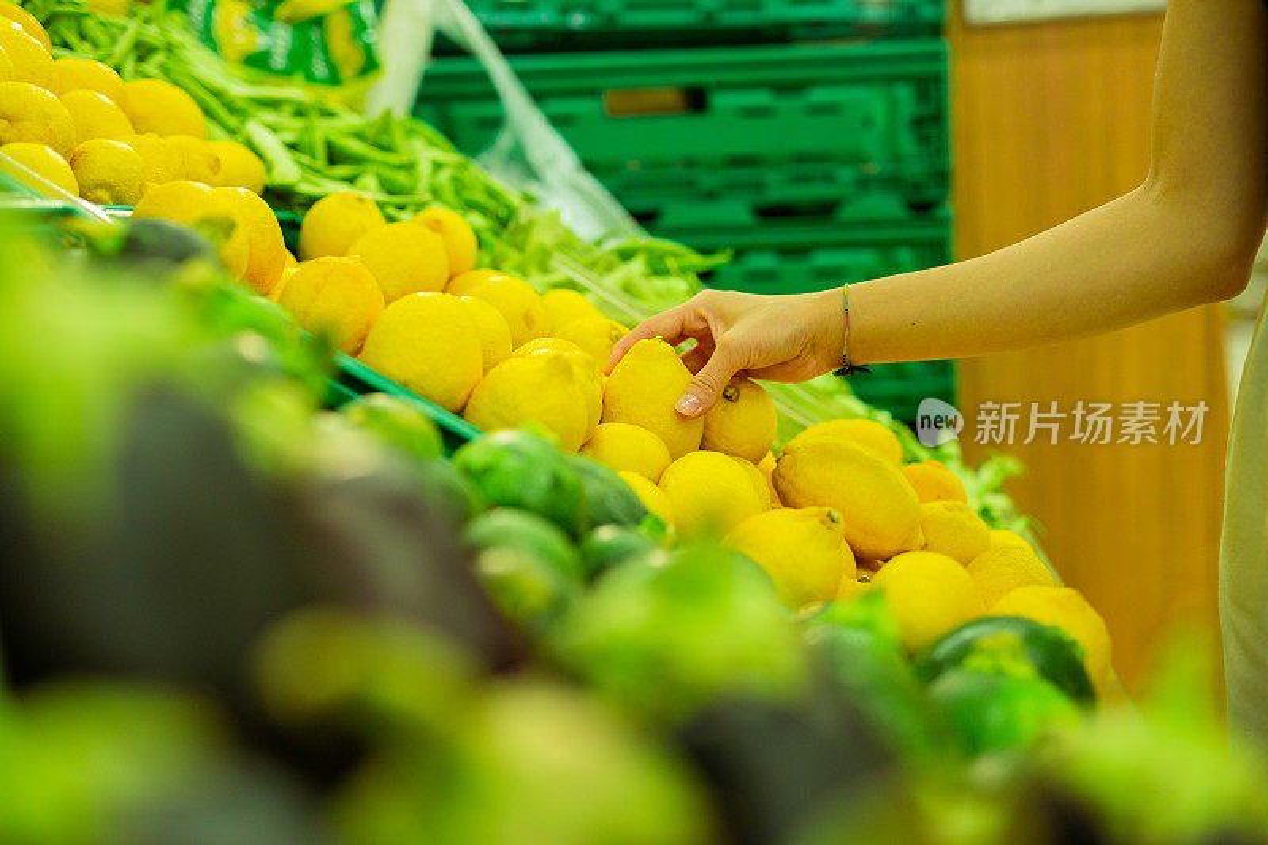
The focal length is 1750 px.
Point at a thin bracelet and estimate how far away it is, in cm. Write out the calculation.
Pixel: (845, 343)
Opposite edges: (845, 284), (850, 374)
Size in pixels = √((850 - 845)² + (374 - 284)²) = 90 px
Actual size ≈ 5.4 cm
Distance from the camera = focal length · actual size / size in pixels = 1750 · 5.4 / 90 = 105.0 cm
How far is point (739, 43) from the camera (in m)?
1.82
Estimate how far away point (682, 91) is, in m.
1.86
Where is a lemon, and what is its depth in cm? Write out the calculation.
Pixel: (853, 493)
Opposite edges: (785, 447), (923, 541)
Size in pixels = √((923 - 785)² + (541 - 447)²) = 167 px
Actual size ≈ 8.9 cm
Distance from the camera = focal length · actual size / size in pixels = 1750 · 8.9 / 167 = 93.3 cm
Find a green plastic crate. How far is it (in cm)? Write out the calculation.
Pixel: (720, 105)
Opposite edges: (420, 100), (943, 110)
Size in pixels = √((943 - 420)² + (110 - 100)²) = 523 px
Actual size ≈ 53.4 cm
Distance from the camera = focal length · actual size / size in pixels = 1750 · 53.4 / 523 = 178.7 cm
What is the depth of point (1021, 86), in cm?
200.1
